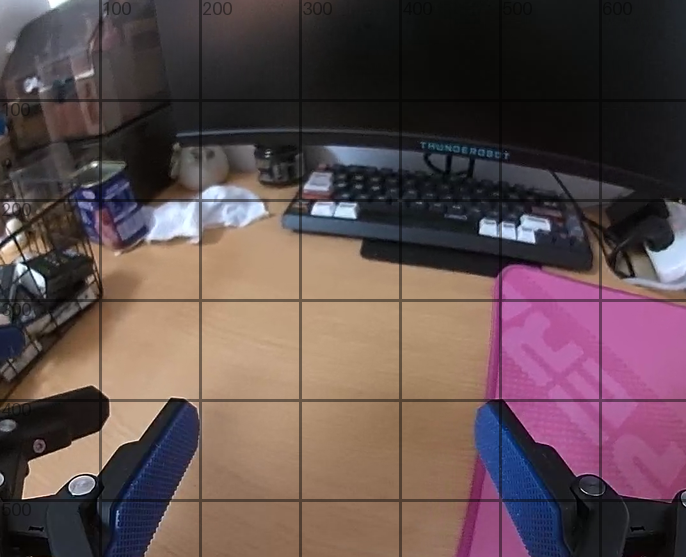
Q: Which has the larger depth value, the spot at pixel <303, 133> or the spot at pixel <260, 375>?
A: spot at pixel <303, 133>
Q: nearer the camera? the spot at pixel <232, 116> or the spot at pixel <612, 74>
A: spot at pixel <612, 74>
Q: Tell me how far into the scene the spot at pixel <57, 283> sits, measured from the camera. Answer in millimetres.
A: 274
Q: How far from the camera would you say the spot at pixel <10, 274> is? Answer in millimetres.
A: 246
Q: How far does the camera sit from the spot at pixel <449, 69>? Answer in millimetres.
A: 259
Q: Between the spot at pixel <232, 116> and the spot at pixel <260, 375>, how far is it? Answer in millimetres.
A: 230
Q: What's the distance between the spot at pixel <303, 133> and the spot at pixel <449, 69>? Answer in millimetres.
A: 135
